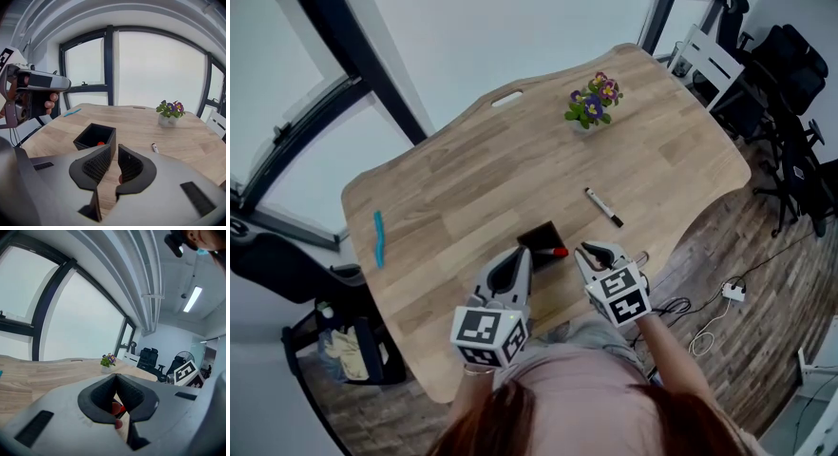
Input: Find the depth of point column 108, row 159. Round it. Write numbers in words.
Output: four inches
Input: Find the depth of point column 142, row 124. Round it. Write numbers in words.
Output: fifteen inches
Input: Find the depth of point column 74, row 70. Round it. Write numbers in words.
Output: thirty-seven inches
